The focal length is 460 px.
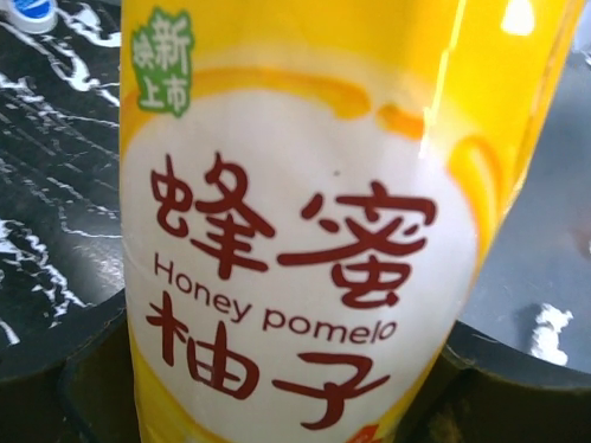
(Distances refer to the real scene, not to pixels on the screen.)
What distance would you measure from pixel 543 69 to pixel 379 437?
5.3 cm

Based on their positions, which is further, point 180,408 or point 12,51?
point 12,51

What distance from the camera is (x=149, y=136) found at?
0.060m

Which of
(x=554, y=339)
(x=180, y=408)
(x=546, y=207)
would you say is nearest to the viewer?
(x=180, y=408)

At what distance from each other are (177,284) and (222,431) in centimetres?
2.5

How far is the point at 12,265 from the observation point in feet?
0.950

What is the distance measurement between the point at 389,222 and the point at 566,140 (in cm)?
66.7

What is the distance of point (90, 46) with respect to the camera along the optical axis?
0.336 m

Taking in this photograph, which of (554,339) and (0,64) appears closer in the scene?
(0,64)

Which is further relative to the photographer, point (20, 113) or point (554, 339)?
point (554, 339)

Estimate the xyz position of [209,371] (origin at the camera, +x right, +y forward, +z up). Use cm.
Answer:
(-1.3, 6.8, -2.2)

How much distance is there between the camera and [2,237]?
28.9 centimetres

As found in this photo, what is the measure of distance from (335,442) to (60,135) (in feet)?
1.030

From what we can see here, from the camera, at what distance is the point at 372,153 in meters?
0.053

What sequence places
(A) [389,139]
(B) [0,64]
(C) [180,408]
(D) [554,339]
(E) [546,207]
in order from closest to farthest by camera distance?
(A) [389,139]
(C) [180,408]
(B) [0,64]
(D) [554,339]
(E) [546,207]

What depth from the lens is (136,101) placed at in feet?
0.196

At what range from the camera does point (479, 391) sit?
0.136ft

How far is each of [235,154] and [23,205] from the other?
0.299m

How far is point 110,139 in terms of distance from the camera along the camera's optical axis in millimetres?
333

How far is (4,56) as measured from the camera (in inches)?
12.05

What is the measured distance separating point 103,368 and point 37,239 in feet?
0.885

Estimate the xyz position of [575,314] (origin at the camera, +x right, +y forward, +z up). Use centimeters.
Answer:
(33.5, 56.6, -11.2)

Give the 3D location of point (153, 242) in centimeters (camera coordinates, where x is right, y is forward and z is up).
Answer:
(-2.0, 6.5, -0.3)
